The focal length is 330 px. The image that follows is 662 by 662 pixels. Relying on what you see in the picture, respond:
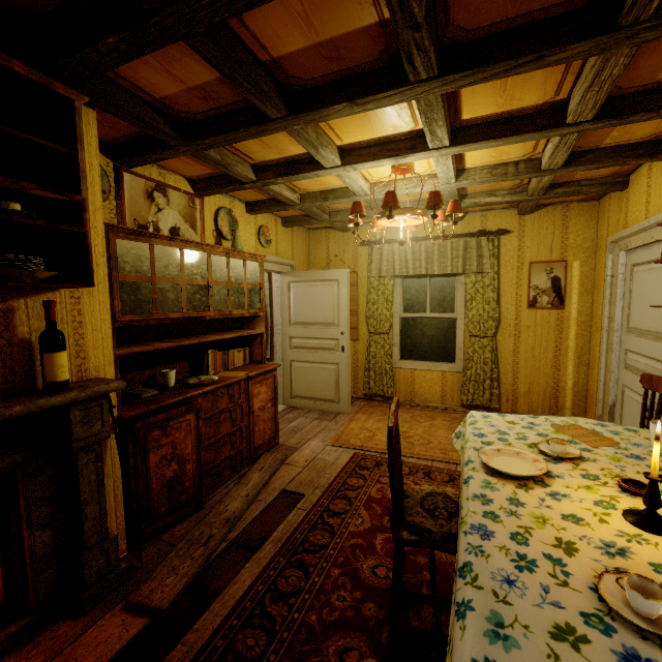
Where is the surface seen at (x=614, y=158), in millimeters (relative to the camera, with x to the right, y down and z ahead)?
(2332, -1415, 2719)

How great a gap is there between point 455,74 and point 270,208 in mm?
2757

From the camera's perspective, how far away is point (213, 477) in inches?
116

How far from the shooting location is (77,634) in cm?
169

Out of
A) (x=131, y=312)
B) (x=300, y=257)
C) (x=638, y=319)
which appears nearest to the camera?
(x=131, y=312)

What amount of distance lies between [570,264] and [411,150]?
10.2ft

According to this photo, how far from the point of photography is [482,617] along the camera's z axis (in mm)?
851

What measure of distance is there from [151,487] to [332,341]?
116 inches

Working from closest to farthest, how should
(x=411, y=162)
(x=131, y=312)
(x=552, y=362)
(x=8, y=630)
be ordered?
(x=8, y=630)
(x=131, y=312)
(x=411, y=162)
(x=552, y=362)

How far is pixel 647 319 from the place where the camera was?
119 inches

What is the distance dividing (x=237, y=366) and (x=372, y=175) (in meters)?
2.47

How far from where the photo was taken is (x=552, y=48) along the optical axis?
1480mm

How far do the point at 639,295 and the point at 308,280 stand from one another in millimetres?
3731

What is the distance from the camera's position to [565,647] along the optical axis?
2.54 ft

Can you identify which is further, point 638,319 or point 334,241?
point 334,241

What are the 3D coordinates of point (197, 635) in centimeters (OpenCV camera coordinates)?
(-68, 155, 168)

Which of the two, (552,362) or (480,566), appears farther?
(552,362)

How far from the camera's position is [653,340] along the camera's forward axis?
115 inches

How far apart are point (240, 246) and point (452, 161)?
2246mm

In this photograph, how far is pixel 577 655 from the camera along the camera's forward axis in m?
0.76

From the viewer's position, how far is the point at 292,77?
1.84 m

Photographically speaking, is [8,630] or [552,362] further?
[552,362]

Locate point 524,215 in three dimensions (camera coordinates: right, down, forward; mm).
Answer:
(2621, -1558, 4473)
